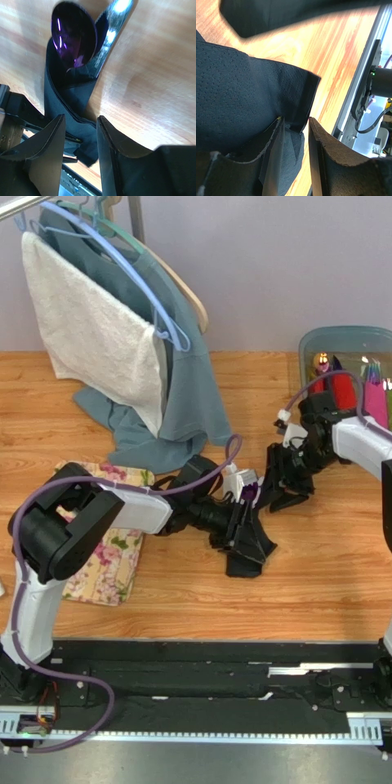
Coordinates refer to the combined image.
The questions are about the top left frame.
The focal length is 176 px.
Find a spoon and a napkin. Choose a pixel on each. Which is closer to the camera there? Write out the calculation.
Spoon: pixel (73, 34), depth ≈ 12.3 cm
Napkin: pixel (72, 102), depth ≈ 19.2 cm
Depths: 12.3 < 19.2
Answer: spoon
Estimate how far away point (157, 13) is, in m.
0.098
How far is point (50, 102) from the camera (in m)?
0.208
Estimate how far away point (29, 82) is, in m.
0.238
